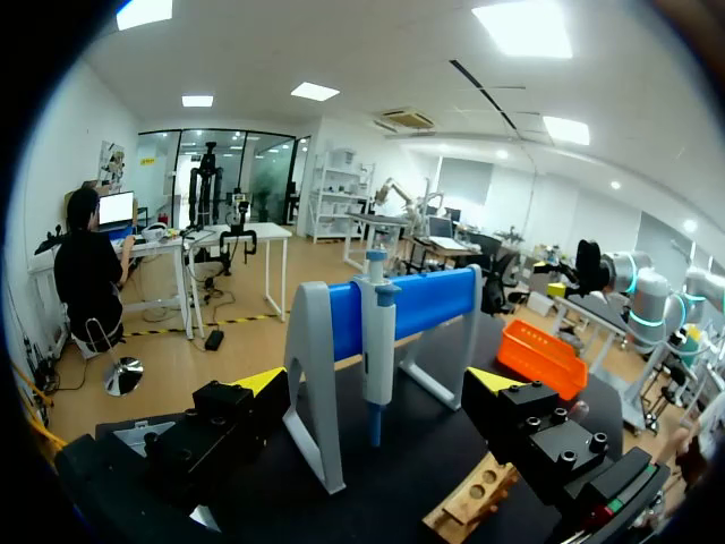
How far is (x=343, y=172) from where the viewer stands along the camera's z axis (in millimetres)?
4402

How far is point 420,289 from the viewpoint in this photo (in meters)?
0.274

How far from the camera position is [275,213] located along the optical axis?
5.313m

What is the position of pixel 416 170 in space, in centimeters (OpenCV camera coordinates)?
(105.8, -287.5, 557.2)

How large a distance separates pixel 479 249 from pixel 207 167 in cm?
317.1

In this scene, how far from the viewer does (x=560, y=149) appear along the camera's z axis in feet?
7.697

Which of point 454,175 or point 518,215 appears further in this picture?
point 454,175

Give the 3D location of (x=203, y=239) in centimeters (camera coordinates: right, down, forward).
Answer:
(-107.1, -27.7, 121.2)

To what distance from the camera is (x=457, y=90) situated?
2025 millimetres

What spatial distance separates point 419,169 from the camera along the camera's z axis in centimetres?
563.2

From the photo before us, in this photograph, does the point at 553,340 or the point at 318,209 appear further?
the point at 318,209

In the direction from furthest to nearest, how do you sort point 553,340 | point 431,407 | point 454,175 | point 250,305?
point 454,175, point 250,305, point 553,340, point 431,407

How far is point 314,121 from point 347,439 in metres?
5.374

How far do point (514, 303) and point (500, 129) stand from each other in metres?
2.783

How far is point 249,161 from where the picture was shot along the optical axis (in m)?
4.371

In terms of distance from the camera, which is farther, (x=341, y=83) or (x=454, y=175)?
(x=454, y=175)

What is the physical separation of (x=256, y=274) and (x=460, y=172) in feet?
17.158

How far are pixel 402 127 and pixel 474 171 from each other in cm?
216.3

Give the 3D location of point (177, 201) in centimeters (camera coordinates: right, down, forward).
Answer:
(-413.8, -173.9, 355.9)

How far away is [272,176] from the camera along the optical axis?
15.995ft

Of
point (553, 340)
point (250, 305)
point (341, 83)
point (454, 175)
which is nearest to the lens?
point (553, 340)

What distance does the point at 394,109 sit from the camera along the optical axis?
313.2 centimetres

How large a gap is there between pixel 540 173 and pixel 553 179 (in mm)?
313
